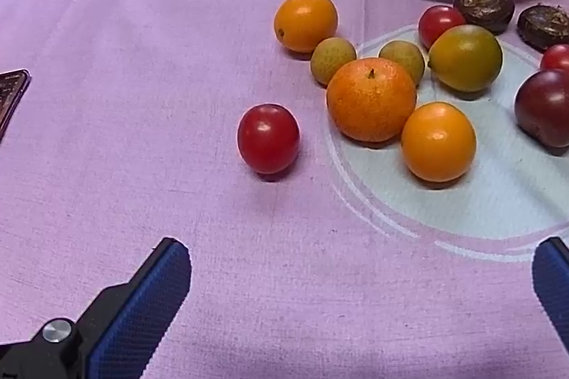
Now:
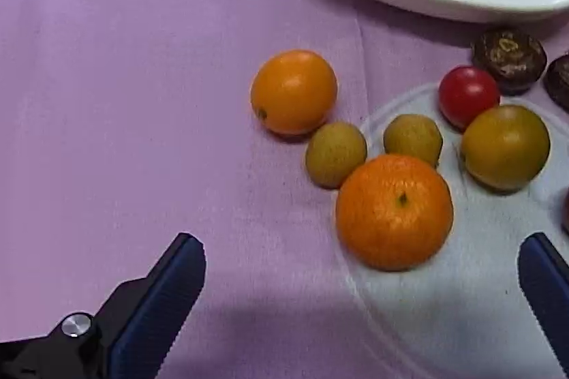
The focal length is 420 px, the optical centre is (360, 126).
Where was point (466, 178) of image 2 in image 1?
[437, 85]
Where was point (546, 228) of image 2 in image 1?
[502, 123]
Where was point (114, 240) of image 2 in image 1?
[161, 118]
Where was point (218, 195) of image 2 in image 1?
[244, 89]
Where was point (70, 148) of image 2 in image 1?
[137, 64]
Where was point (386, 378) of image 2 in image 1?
[350, 214]
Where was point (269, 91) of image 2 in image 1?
[286, 16]
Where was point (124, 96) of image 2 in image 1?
[182, 32]
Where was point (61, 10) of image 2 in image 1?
out of view
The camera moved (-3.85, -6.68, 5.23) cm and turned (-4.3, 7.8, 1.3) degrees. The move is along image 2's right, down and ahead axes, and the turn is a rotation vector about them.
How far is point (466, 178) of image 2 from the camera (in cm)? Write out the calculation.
In image 1: (437, 85)
Lens distortion: small
Corrected for the turn = (437, 85) rotated by (4.3, -7.8, -1.3) degrees = (378, 53)
Parallax in y = 53 − 178 = -125 px
Pixels from centre = 53 − 126 = -73 px
Depth = (focal length × move down − pixels from centre × move ahead) ÷ parallax = (420 × (-6.68) − (-73) × 5.23) ÷ (-125) = (-2805.6 − (-381.79)) ÷ (-125) = -2423.81 ÷ (-125) = 19.4 cm
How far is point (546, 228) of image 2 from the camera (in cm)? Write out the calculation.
In image 1: (502, 123)
Lens distortion: too large to triangulate
Depth by eye ≈ 17.8 cm
